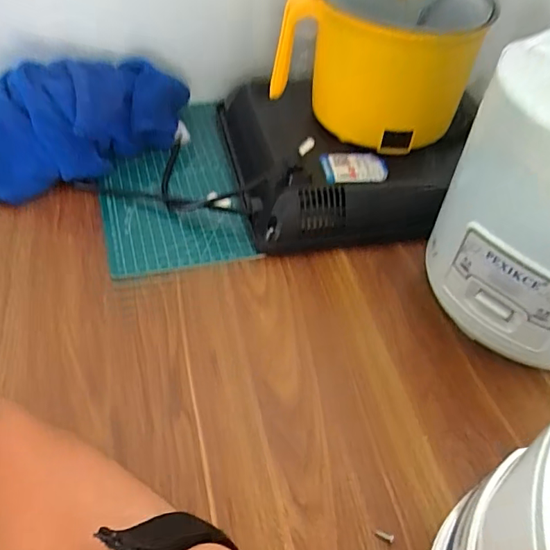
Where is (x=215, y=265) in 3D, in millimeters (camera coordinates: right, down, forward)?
(-57, -8, 490)

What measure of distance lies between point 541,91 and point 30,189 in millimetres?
511

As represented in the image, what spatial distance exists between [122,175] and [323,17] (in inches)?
10.58

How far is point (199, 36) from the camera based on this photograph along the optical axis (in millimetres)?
753

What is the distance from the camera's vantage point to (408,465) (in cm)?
35.6

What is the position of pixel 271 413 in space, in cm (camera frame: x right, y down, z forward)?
(-0.2, 10.8, 38.0)

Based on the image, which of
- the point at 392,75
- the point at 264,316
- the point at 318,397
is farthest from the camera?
the point at 392,75

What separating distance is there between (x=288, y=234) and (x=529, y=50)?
252 mm

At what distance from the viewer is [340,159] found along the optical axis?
0.534 m

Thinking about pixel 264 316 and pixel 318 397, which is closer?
pixel 318 397

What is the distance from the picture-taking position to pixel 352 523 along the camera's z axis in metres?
0.319

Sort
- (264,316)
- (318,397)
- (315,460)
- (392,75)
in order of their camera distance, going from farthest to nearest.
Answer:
1. (392,75)
2. (264,316)
3. (318,397)
4. (315,460)

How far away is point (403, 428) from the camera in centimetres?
37.8

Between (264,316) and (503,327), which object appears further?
(264,316)

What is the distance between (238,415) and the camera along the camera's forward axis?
380 millimetres

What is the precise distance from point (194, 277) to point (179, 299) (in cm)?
3.0

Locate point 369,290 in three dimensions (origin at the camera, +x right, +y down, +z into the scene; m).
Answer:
(0.091, 0.016, 0.481)

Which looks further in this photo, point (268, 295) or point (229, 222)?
point (229, 222)

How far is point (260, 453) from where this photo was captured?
35.5cm

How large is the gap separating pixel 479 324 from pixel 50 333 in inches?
14.07

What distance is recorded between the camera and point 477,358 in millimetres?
420

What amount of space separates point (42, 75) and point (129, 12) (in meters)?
0.241

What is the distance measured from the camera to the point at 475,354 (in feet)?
1.389
